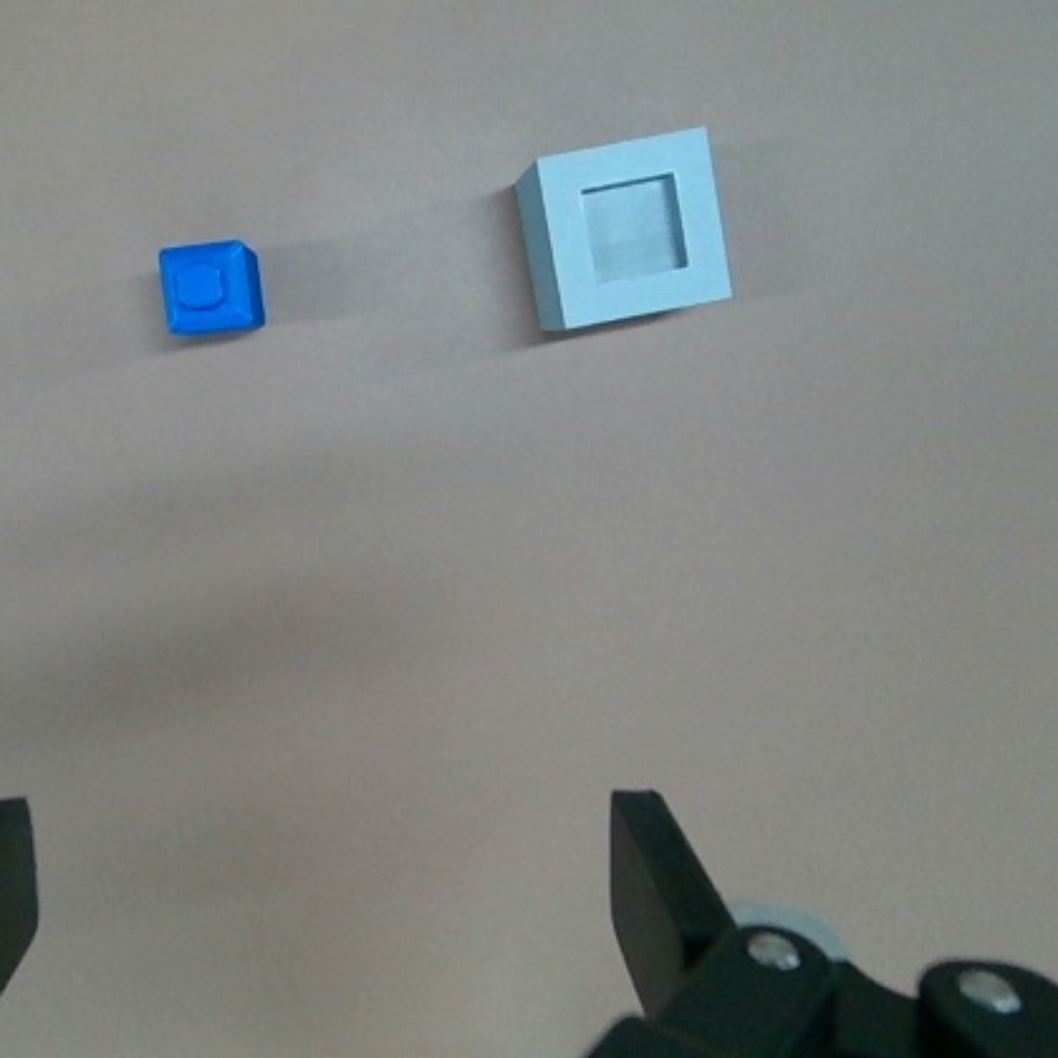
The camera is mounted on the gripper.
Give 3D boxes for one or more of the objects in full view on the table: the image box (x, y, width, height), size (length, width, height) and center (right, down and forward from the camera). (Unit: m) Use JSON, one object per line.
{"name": "blue cube", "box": [159, 240, 106, 96], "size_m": [0.047, 0.047, 0.081], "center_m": [-0.172, -0.132, 0.521]}

